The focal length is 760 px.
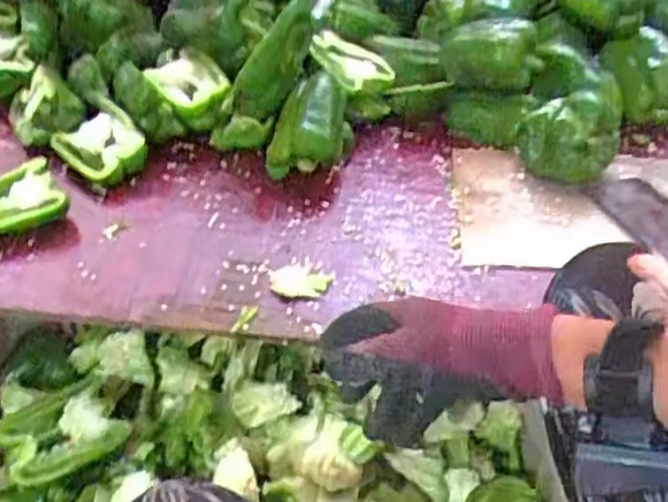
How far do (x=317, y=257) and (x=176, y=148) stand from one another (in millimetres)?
228

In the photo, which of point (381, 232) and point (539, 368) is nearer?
point (539, 368)

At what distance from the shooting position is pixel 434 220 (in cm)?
71.0

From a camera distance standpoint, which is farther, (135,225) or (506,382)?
(135,225)

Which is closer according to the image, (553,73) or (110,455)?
(110,455)

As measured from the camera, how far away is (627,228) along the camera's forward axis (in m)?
0.704

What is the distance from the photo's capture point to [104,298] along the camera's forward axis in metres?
0.619

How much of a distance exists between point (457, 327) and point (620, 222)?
34.2 centimetres

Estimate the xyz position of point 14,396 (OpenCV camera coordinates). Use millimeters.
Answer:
(-280, 127, 675)

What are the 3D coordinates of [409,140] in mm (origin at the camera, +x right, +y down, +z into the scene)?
(78, -114, 782)

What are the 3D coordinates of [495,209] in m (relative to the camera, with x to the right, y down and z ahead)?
(0.151, -0.039, 0.706)

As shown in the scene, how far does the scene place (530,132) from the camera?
73.2cm

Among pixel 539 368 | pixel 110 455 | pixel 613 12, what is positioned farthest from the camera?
pixel 613 12

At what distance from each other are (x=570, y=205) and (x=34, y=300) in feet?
1.592

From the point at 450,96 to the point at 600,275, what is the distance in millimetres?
571

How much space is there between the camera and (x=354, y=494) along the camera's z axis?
1.835ft

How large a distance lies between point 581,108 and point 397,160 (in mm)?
186

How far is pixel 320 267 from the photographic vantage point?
0.641 m

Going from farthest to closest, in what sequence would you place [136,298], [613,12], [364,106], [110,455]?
[613,12], [364,106], [110,455], [136,298]

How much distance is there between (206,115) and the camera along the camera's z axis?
77.7 cm

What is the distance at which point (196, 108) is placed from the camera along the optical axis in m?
0.768

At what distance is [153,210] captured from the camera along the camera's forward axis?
71.4 centimetres

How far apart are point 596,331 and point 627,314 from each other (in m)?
0.048
